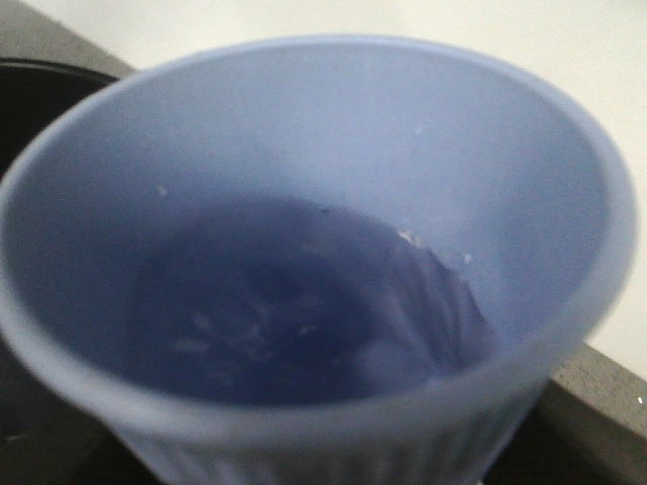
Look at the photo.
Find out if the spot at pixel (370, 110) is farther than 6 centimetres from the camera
yes

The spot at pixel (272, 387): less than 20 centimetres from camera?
yes

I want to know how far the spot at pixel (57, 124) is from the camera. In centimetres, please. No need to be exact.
9 centimetres

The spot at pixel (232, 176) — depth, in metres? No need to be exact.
0.12 metres

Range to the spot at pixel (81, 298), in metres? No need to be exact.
0.09 metres

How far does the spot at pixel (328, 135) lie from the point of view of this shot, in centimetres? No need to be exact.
12 centimetres

